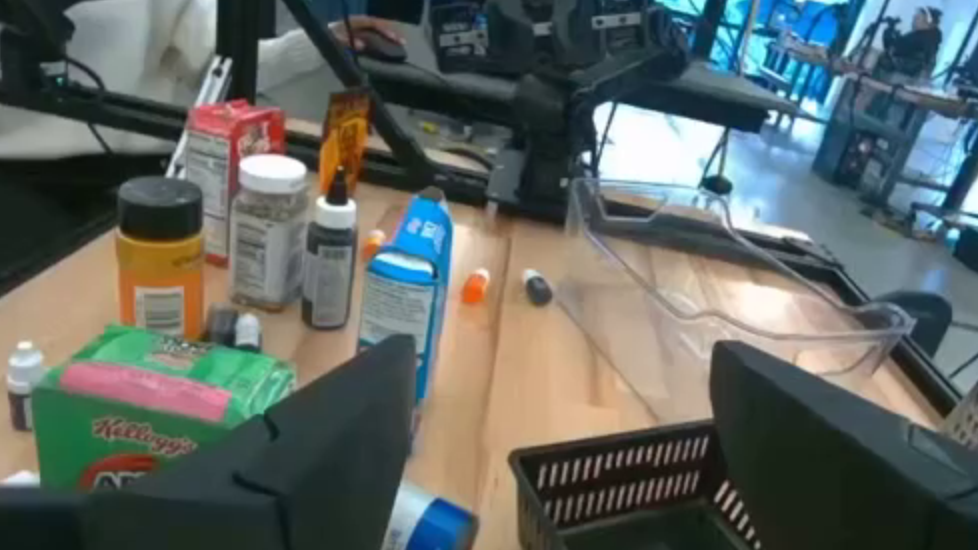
Query: If this image were split down the middle into two tiles, which tile would hold the jar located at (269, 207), right or left?
Result: left
Query: If the arm drove the camera straight at either of the green packet located at (149, 395) or the jar at the same speed, which would leave less time to stop before impact?
Result: the green packet
Query: The jar lands on which side, left or right, if the image is flipped side-to-side?
Result: right
Query: A rangefinder aimed at the green packet located at (149, 395) accidentally measured the jar instead. Is the resulting reading for the green packet located at (149, 395) too low or too high?
Result: too high
